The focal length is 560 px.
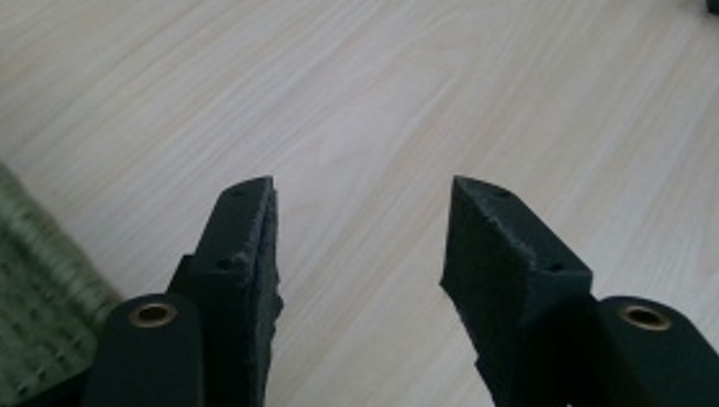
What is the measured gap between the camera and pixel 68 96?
27.8 centimetres

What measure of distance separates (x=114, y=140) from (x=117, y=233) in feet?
0.165

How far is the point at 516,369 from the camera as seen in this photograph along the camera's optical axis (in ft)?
0.263

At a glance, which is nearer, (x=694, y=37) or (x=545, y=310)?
(x=545, y=310)

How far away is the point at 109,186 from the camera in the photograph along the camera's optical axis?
26.1 centimetres

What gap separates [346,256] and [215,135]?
9.2cm

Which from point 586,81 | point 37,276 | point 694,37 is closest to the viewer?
point 37,276

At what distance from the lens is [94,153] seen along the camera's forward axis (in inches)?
10.52

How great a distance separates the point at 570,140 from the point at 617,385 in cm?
26.7

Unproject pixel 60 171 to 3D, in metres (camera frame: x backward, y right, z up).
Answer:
(-0.260, -0.146, 0.016)

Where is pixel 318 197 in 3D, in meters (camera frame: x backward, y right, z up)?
(-0.275, -0.021, 0.003)

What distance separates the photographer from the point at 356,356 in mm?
247

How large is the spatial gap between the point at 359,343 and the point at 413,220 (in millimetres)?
66

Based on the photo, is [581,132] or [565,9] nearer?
[581,132]

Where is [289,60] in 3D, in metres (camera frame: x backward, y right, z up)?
(-0.307, -0.039, 0.079)

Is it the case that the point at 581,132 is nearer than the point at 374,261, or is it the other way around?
the point at 374,261

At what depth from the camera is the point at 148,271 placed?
0.247 m

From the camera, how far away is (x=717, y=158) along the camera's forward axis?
319 millimetres

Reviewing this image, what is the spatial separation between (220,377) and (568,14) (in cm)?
34.1

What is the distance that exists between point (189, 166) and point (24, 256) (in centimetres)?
8.4

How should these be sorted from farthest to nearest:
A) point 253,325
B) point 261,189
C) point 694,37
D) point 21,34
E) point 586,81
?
point 694,37 > point 586,81 > point 21,34 > point 261,189 > point 253,325

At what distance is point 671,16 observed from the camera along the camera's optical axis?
36.3 centimetres

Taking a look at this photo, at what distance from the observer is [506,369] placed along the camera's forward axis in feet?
0.270
